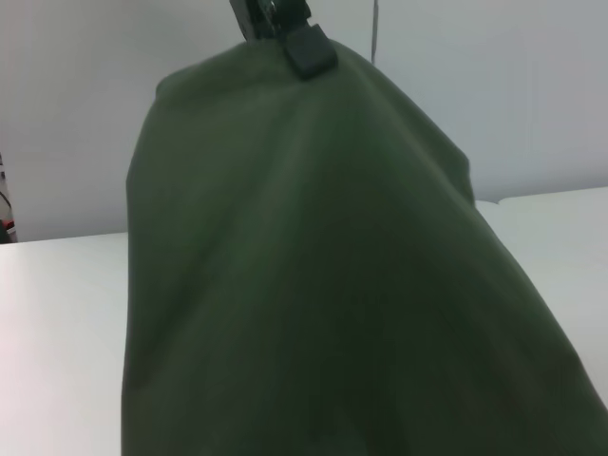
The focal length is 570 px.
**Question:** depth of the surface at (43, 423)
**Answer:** 33.8 cm

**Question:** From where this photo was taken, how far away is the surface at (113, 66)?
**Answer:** 59.2 cm

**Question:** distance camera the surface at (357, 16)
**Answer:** 63.7 cm

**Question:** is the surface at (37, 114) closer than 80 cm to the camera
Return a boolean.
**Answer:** true

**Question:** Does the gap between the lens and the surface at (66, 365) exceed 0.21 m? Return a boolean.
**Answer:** true

